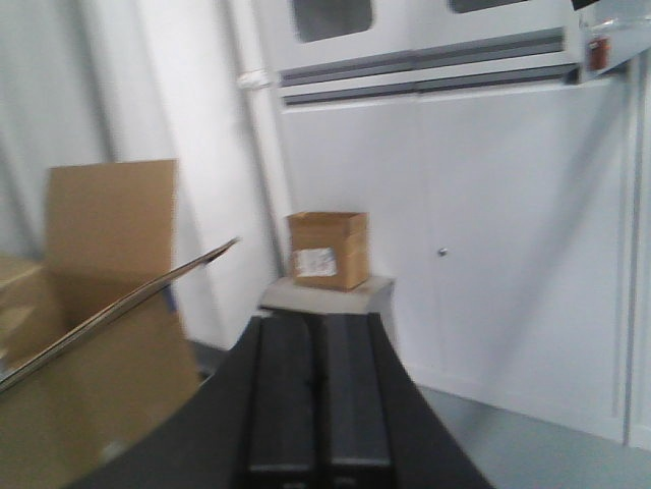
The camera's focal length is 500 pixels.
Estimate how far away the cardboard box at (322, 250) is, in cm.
146.0
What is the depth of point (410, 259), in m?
1.39
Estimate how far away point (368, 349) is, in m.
0.10
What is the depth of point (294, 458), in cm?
7.1
